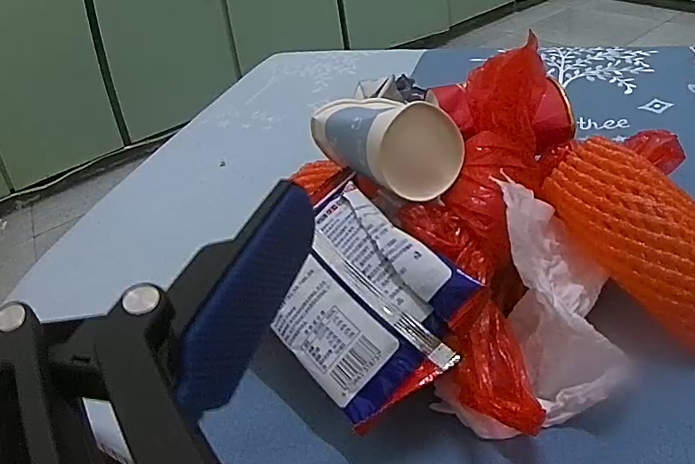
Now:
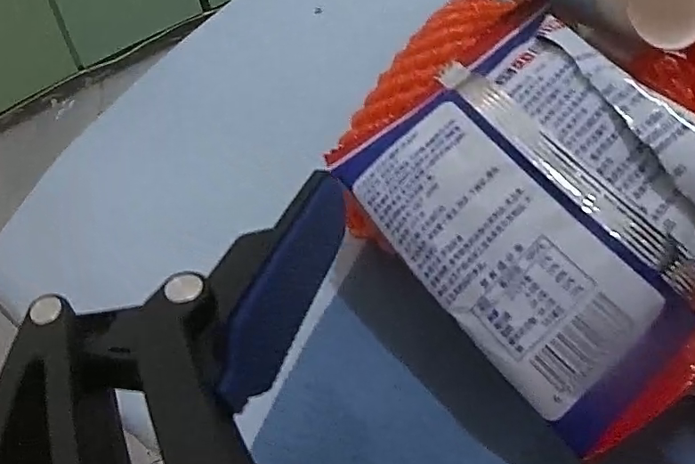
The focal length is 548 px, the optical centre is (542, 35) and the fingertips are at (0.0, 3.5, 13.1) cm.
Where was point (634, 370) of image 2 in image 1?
[385, 380]
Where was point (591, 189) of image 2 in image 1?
[359, 282]
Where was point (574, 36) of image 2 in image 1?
[360, 195]
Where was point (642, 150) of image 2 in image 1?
[385, 260]
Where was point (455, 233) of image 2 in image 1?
[292, 306]
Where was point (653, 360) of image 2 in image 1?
[396, 374]
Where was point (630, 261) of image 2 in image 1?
[379, 320]
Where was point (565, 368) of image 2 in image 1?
[346, 376]
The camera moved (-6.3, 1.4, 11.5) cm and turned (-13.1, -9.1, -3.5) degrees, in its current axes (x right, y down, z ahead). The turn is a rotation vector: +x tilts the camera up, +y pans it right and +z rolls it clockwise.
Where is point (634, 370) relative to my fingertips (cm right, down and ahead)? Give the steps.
Same point in image 1: (385, 380)
Lens distortion: too large to triangulate
Depth ≈ 11.2 cm
Right of the camera ≈ 2.2 cm
Down from the camera ≈ 8.0 cm
From the fingertips = (right, down, depth) − fingertips = (2.2, 8.0, 11.2) − (0.0, 3.5, 13.1) = (2.2, 4.5, -1.9) cm
Between the fingers? no
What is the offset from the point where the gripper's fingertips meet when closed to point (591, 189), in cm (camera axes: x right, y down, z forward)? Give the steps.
Same point in image 1: (359, 282)
Lens distortion: too large to triangulate
Depth ≈ 13.6 cm
Right of the camera = (x − centre x) × depth / focal length = (591 − 542) × 13.6 / 548 = 1.2 cm
Down from the camera = (y − centre y) × depth / focal length = (189 − 35) × 13.6 / 548 = 3.8 cm
From the fingertips = (right, down, depth) − fingertips = (1.2, 3.8, 13.6) − (0.0, 3.5, 13.1) = (1.2, 0.3, 0.5) cm
Between the fingers? yes
